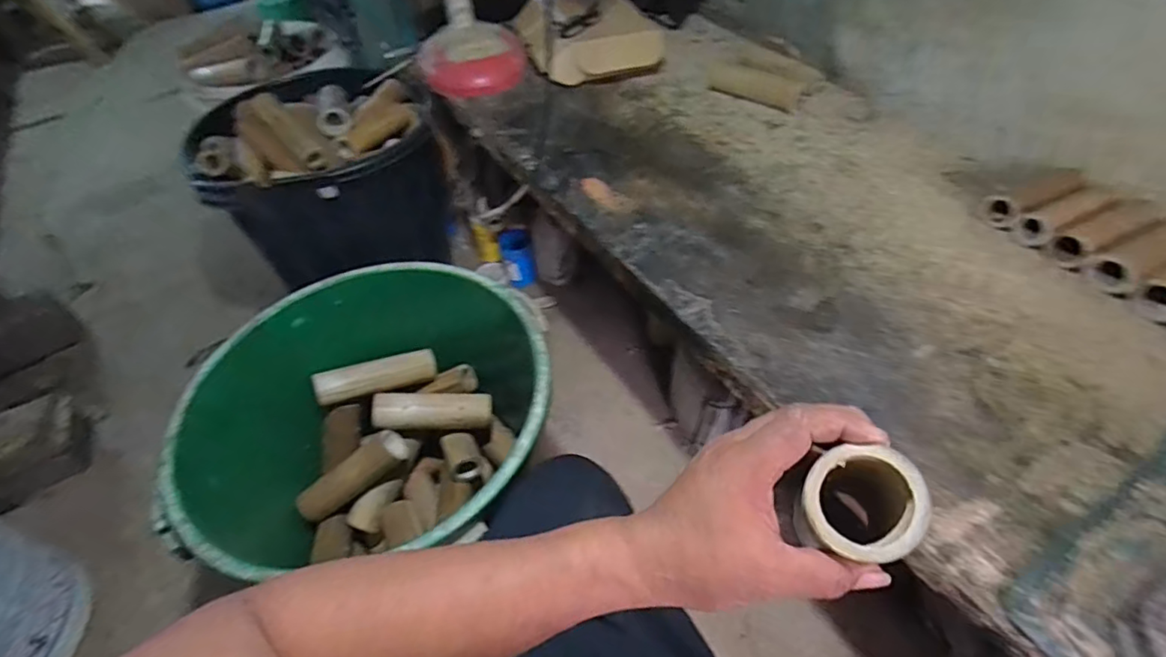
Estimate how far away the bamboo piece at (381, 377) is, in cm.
88.0
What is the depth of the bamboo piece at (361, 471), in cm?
88.0
